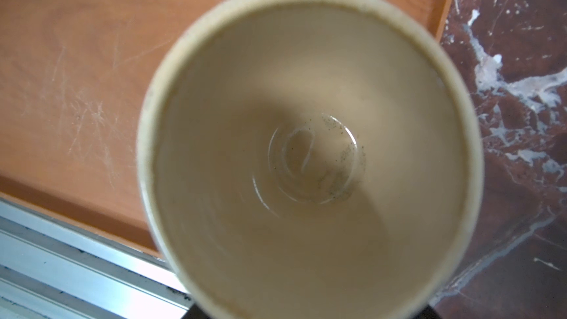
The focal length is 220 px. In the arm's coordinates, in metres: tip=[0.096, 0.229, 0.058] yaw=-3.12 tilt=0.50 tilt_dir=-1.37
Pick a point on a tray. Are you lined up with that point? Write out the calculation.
Tray: at (97, 11)
Where the gripper would land: (311, 233)
Error right in the image: about -0.145 m
Error up in the image: about 0.140 m
Image right, in the arm's axes = (cos(yaw), sin(yaw)) = (cos(-3.12), sin(-3.12)) = (-1.000, -0.022)
Image up, in the arm's axes = (-sin(yaw), cos(yaw)) = (0.022, -1.000)
Move = error right * image right + error up * image up = -0.145 * (-1.000, -0.022) + 0.140 * (0.022, -1.000) = (0.148, -0.137) m
Goal = tip + move = (0.096, 0.229) + (0.148, -0.137) = (0.244, 0.092) m
Length of the move = sqrt(0.148^2 + (-0.137)^2) = 0.202 m
Lined up (within 0.02 m)? 0.202 >= 0.02, so no
